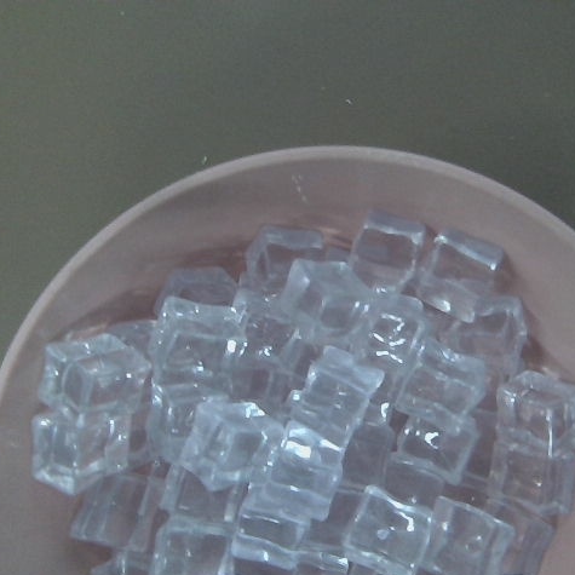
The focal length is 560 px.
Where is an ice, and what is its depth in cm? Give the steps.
Position in the image: (386, 247)
Endpoints: (374, 287), (396, 216)
Size in the image = sqrt((396 - 374)^2 + (287 - 216)^2) = 74 px
Real size: about 2.5 cm
Depth = focal length * real size / size in the image = 560 * 2.5 / 74 = 18.9 cm
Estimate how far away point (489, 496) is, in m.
0.204
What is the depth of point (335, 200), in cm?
18.3
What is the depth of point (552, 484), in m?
0.196
